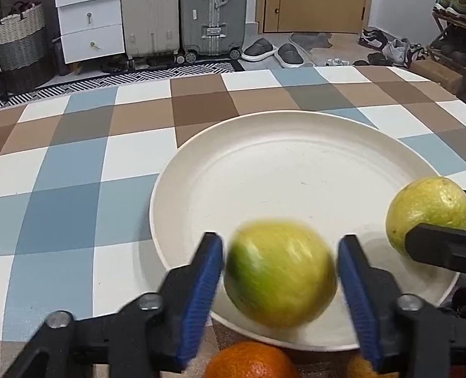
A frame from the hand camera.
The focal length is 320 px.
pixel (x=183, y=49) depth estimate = 171.2 centimetres
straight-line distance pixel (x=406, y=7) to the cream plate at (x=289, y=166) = 266.1 centimetres
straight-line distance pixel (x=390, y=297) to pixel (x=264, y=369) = 5.6 centimetres
